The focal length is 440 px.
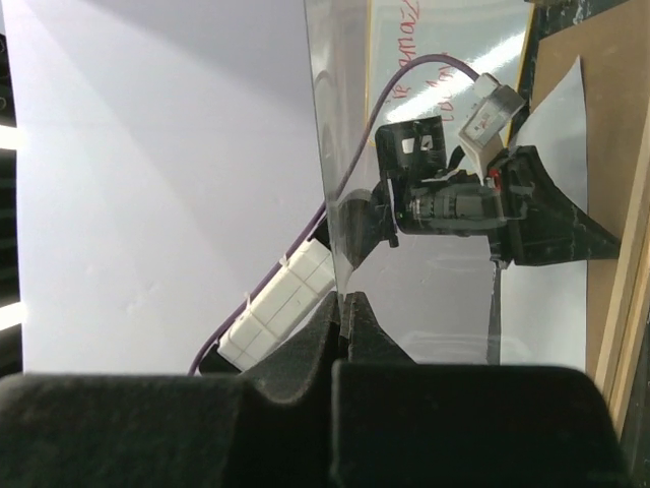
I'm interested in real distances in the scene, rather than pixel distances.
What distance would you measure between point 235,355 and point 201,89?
55.9cm

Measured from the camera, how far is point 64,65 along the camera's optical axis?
2.849ft

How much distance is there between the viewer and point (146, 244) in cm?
92.1

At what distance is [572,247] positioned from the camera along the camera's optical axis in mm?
370

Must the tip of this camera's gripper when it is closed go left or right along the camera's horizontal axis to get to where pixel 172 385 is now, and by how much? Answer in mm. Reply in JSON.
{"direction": "left", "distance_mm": 18}

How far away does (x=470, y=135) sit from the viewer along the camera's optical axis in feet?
1.204

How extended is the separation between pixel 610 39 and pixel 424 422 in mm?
496

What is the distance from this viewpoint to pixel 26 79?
87.9cm

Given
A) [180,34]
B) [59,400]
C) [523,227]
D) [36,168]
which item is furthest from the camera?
[36,168]

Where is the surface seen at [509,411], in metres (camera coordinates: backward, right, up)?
(-0.030, 0.013, -0.012)

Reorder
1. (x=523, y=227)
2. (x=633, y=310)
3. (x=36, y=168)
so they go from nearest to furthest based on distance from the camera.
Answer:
(x=633, y=310), (x=523, y=227), (x=36, y=168)

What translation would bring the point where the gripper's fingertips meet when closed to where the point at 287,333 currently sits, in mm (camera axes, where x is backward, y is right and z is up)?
(-345, -47, -81)

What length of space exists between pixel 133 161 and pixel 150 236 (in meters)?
0.150

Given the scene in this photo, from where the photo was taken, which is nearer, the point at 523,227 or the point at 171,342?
the point at 523,227

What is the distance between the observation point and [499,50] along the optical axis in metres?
0.617

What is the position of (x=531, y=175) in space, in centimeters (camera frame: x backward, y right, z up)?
(-37.0, 18.1, 6.0)

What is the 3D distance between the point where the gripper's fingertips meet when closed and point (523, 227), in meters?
0.288

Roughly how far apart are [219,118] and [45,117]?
334mm

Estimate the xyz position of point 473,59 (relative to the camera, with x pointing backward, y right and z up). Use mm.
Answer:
(-642, 223, 276)

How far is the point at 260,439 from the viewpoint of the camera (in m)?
0.042

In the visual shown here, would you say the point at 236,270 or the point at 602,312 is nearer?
the point at 602,312

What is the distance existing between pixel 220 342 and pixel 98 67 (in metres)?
0.641

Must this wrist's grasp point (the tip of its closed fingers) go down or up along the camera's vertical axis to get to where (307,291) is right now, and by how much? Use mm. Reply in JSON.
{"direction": "down", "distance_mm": 32}

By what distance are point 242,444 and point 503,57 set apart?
701 millimetres

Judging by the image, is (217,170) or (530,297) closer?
(530,297)

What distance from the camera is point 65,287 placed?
94.8 cm

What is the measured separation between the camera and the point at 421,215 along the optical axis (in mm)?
430
